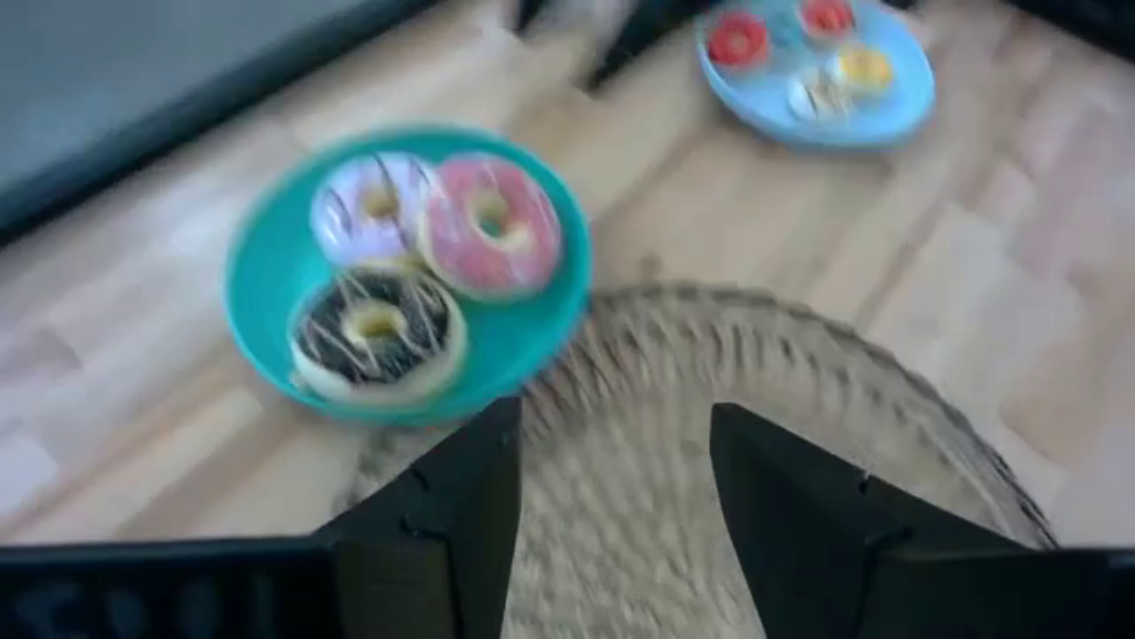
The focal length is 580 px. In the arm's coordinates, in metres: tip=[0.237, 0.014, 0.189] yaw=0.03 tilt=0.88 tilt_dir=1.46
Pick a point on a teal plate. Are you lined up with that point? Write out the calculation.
Teal plate: at (266, 267)
Where the gripper would land if lowered straight down: (527, 562)
Offset right in the picture ≈ -0.155 m
Offset up in the picture ≈ 0.153 m
Picture right, in the arm's axes = (cos(yaw), sin(yaw)) = (cos(0.03), sin(0.03)) = (1.000, 0.030)
Picture up, in the arm's axes = (-sin(yaw), cos(yaw)) = (-0.030, 1.000)
Move = offset right × picture right + offset up × picture up = -0.155 × (1.000, 0.030) + 0.153 × (-0.030, 1.000) = (-0.160, 0.148) m
Goal = tip + move = (0.237, 0.014) + (-0.160, 0.148) = (0.077, 0.162) m
Distance to move = √((-0.160)² + 0.148²) = 0.218 m
Lined up (within 0.02 m)? 0.218 ≥ 0.02, so no
